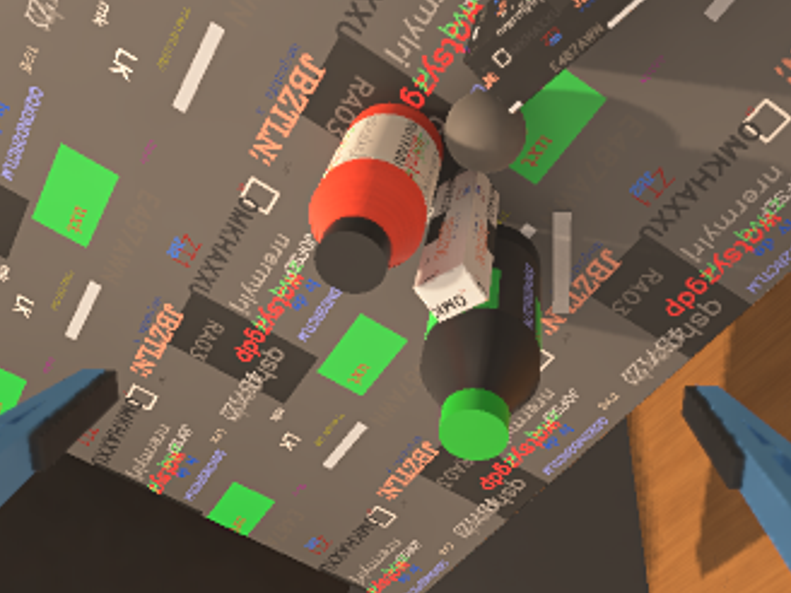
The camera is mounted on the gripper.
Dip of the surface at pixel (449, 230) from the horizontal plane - 90 degrees
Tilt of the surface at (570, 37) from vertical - 90 degrees
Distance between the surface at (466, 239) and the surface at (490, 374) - 6.0 cm
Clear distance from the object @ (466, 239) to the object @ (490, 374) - 0.9 cm
